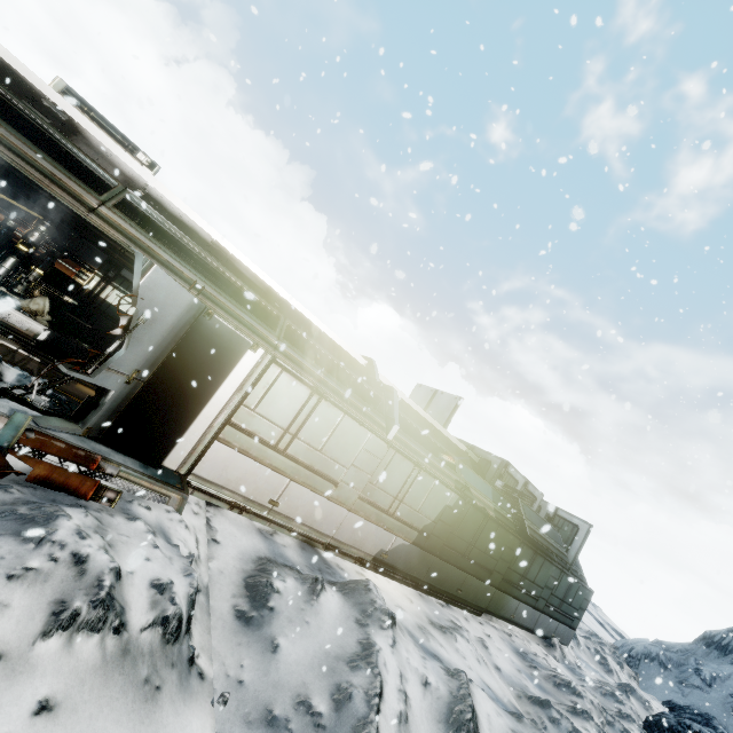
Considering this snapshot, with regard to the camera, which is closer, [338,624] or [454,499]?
[338,624]

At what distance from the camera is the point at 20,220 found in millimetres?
11133

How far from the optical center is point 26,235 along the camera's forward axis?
9.99m

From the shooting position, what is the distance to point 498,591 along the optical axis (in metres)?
12.3

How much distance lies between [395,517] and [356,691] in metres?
4.86

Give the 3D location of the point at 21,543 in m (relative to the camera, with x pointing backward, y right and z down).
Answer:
(-3.15, -2.97, 1.52)

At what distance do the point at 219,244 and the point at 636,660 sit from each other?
33920 mm

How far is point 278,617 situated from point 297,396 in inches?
146

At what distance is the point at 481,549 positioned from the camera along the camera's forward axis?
11422 mm

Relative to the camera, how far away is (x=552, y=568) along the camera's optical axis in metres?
13.9

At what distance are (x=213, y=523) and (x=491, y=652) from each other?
8.38 metres

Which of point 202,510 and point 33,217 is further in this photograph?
point 33,217

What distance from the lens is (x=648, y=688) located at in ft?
72.3

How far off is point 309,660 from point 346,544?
390cm

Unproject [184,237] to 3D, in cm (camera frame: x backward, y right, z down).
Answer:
(-693, -343, -244)

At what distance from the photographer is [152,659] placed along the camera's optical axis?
135 inches

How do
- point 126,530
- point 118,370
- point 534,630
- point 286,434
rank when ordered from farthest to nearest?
point 534,630, point 286,434, point 118,370, point 126,530

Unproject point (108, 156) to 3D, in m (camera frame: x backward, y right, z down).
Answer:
(-7.46, -5.26, -4.28)

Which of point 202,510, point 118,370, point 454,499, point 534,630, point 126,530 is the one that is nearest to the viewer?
point 126,530

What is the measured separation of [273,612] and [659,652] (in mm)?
31561

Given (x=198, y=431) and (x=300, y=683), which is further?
(x=198, y=431)

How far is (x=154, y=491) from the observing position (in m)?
5.68

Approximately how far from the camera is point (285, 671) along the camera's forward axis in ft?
14.8
